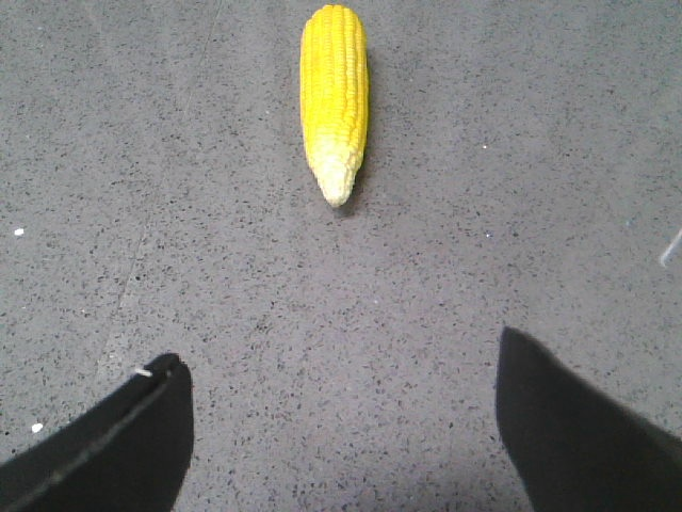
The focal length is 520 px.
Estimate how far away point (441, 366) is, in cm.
28.2
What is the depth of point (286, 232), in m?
0.336
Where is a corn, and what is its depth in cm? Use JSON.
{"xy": [335, 80], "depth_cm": 35.7}
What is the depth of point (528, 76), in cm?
43.2
